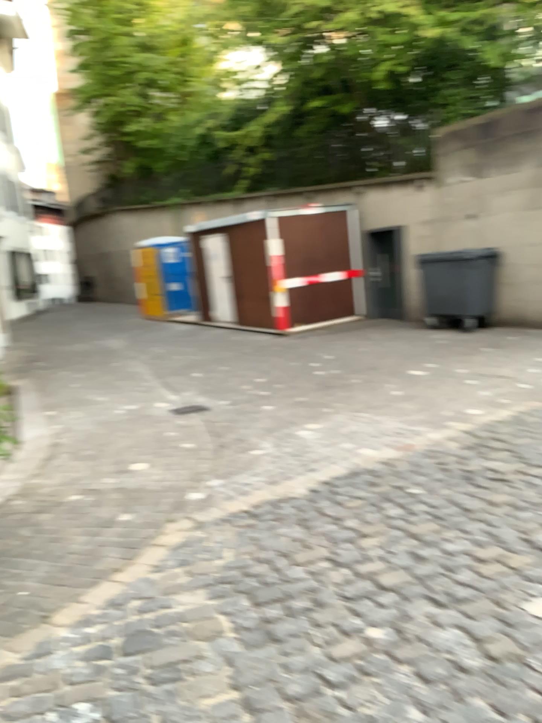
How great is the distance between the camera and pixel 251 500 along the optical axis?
4062 millimetres

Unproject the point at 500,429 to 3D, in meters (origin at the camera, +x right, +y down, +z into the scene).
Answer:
(1.86, 0.57, 4.97)

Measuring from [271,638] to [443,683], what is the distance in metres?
0.71

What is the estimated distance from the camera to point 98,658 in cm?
246

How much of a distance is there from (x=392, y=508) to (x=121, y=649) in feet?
5.98

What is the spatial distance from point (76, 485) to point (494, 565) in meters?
2.96

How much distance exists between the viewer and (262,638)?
8.28 feet

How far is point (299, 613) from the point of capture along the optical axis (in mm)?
2680

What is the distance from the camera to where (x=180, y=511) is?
3945mm

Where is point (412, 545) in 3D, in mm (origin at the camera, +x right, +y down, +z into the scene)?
(734, 972, 3195)

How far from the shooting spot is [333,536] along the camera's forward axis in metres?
3.41

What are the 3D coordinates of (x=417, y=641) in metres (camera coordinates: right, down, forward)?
(0.57, 1.10, 2.39)

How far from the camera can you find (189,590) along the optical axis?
2955 millimetres

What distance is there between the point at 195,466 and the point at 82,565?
1582 mm

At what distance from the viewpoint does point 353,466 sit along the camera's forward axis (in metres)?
4.54

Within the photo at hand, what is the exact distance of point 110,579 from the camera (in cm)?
311
